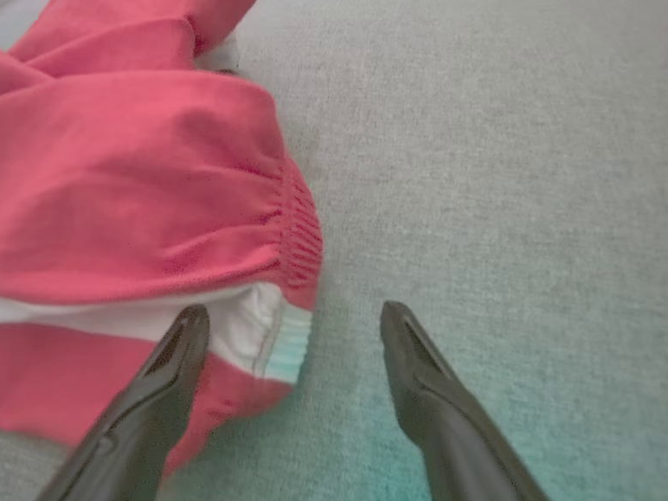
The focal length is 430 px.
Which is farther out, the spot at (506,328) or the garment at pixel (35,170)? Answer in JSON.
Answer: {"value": "spot at (506,328)"}
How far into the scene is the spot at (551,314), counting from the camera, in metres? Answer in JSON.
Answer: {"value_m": 0.134}
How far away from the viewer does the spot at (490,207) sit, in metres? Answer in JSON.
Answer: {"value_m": 0.161}
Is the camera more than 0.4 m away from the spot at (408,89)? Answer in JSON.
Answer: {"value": false}
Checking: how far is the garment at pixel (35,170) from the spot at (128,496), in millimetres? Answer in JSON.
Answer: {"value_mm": 86}
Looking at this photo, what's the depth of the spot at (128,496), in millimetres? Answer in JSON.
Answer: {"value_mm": 60}
